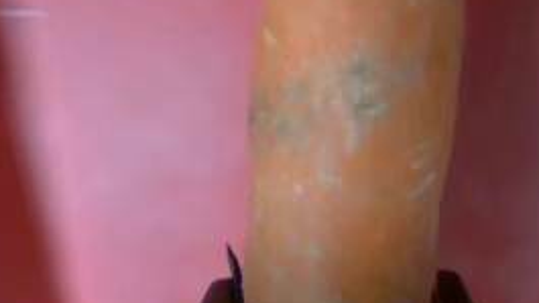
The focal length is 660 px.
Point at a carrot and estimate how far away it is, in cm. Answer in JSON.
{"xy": [363, 21], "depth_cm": 6.3}
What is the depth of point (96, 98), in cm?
12.1
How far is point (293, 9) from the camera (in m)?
0.07
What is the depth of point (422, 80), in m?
0.07
